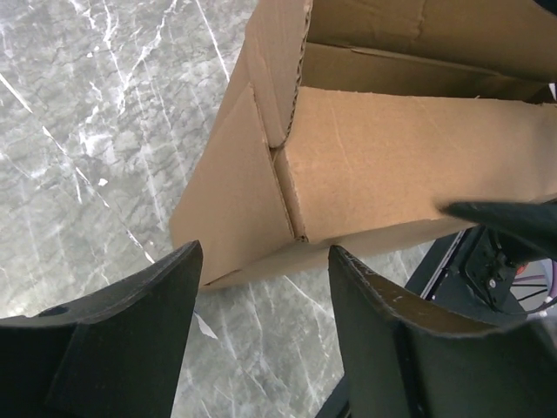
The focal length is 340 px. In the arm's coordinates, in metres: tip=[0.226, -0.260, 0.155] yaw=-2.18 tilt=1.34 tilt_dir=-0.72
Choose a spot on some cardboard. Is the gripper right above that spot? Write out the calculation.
Cardboard: at (368, 112)
Going straight down, the gripper lands at: (263, 251)
Offset right in the image ≈ 0.026 m
Offset up in the image ≈ 0.050 m
Image right, in the arm's axes = (cos(yaw), sin(yaw)) = (cos(-2.18), sin(-2.18)) = (-0.572, -0.820)
Image up, in the arm's axes = (-sin(yaw), cos(yaw)) = (0.820, -0.572)
Move = offset right * image right + offset up * image up = 0.026 * (-0.572, -0.820) + 0.050 * (0.820, -0.572) = (0.026, -0.050) m
New position = tip + move = (0.226, -0.260) + (0.026, -0.050) = (0.252, -0.310) m
Distance to move = sqrt(0.026^2 + (-0.050)^2) = 0.056 m
Lined up (within 0.02 m)? 0.056 >= 0.02, so no
